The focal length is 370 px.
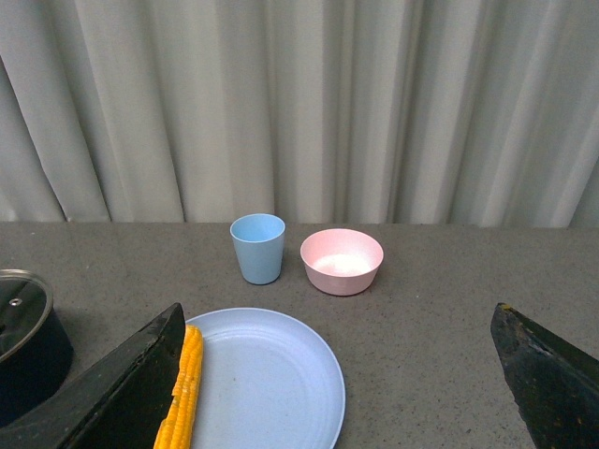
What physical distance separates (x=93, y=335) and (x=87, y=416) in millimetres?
472

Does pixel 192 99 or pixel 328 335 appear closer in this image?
pixel 328 335

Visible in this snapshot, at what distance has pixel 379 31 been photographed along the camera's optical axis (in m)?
0.559

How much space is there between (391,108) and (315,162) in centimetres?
15.4

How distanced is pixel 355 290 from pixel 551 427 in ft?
1.448

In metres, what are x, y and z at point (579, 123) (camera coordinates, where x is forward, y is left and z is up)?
(0.603, -0.457, 0.172)

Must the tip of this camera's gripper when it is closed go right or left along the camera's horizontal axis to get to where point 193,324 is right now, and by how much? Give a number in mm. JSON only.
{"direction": "left", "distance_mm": 135}

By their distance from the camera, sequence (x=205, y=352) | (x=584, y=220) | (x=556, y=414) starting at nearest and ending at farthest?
(x=556, y=414) < (x=205, y=352) < (x=584, y=220)

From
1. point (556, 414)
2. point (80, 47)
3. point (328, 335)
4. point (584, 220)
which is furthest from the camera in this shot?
point (584, 220)

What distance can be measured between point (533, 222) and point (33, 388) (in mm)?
819

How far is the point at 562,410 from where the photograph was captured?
7.6 centimetres

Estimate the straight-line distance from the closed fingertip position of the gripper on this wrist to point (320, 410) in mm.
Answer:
306

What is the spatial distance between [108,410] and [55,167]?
0.697 m

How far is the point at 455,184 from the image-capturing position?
705 millimetres

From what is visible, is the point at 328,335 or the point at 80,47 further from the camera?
the point at 80,47

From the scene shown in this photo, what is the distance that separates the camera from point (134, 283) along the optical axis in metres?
0.551

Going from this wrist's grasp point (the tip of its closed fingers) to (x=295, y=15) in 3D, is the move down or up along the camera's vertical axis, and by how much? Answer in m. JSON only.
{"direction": "up", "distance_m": 0.336}

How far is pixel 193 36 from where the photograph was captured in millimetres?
543

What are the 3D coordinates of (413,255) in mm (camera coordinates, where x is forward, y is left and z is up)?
(614, -186, -44)

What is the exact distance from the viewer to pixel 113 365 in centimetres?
7.4

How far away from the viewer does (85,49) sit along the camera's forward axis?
55.5 centimetres

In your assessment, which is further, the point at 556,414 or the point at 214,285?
the point at 214,285

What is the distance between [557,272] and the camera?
57.2cm

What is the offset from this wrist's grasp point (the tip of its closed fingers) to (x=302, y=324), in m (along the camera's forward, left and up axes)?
(0.337, 0.005, -0.089)

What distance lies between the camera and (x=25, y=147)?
0.628 metres

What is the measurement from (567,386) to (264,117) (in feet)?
1.954

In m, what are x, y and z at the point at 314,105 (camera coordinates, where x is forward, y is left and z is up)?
(0.604, -0.023, 0.201)
